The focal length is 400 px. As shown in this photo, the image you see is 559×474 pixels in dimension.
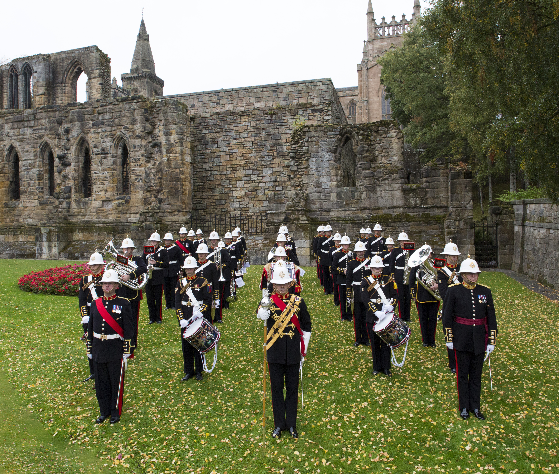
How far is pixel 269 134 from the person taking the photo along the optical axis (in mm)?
24578

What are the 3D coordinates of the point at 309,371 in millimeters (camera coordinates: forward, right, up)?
(6938, 515, -2325)

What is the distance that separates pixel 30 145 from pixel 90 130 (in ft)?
14.2

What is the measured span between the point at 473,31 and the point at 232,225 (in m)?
15.0

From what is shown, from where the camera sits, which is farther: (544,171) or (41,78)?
(41,78)

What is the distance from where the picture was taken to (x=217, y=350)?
7730mm

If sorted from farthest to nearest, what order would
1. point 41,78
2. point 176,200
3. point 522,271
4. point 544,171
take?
point 41,78 → point 176,200 → point 522,271 → point 544,171

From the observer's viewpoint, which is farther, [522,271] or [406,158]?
[406,158]

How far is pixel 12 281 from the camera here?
1432cm

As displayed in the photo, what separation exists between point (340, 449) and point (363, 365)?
2.52 m

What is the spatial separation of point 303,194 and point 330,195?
4.43 ft

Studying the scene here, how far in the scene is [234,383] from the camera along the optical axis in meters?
6.52

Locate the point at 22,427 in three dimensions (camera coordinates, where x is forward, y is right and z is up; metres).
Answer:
(5.28, -3.39, -2.51)

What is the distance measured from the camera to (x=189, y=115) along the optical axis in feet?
79.9

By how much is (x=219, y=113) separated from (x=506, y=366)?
22317mm

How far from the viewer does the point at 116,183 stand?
23594mm

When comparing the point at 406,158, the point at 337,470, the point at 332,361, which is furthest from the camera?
the point at 406,158

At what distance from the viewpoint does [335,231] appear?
63.0 ft

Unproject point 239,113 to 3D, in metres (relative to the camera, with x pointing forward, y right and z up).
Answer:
(24.94, -2.47, 7.71)

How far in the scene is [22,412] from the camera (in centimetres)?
570

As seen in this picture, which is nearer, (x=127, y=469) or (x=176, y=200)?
(x=127, y=469)

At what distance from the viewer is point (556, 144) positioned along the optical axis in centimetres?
921

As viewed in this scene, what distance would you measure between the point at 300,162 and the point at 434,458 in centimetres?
1749
